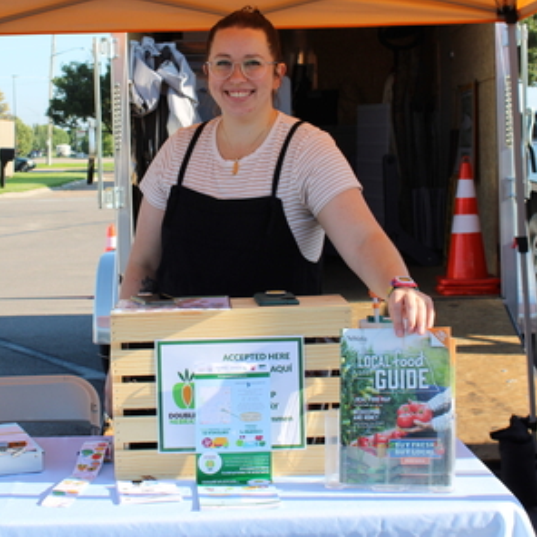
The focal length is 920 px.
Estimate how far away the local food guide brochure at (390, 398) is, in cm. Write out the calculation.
Endpoints: (390, 326), (390, 488)
True size ~ 33.6 cm
Apparent size = 488 - 326 = 162 px
Depth = focal length * true size / apparent size = 920 * 33.6 / 162 = 190.8 cm
